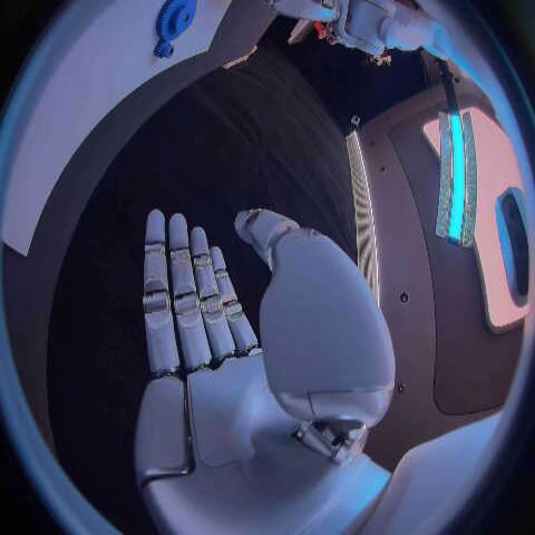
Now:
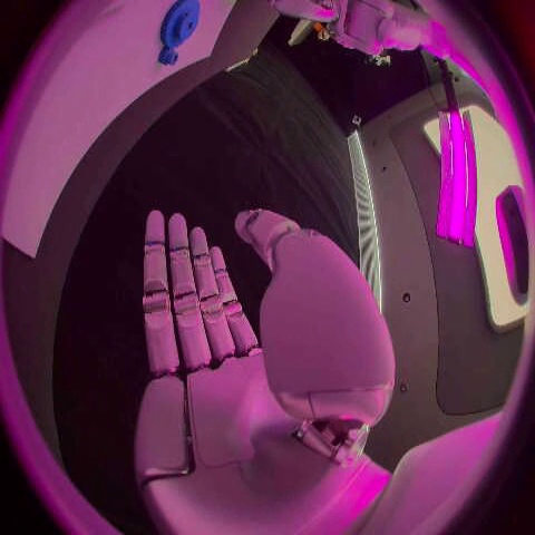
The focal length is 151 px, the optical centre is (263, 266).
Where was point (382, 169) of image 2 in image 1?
[381, 170]
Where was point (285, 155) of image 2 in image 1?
[284, 154]
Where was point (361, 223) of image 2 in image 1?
[359, 222]
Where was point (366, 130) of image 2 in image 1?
[364, 131]
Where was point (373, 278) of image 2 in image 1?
[371, 278]
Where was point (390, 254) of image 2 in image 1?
[388, 254]
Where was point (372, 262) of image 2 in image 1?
[370, 262]
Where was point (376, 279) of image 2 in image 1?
[373, 279]
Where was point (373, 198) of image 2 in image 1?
[371, 198]
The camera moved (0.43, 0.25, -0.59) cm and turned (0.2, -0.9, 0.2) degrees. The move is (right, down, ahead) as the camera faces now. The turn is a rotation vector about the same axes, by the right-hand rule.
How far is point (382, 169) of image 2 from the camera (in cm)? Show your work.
Match in image 1: (381, 170)
Lens distortion: too large to triangulate
Depth ≈ 143.1 cm
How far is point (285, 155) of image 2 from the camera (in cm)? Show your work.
Match in image 1: (284, 154)
Lens distortion: too large to triangulate
Depth ≈ 86.5 cm
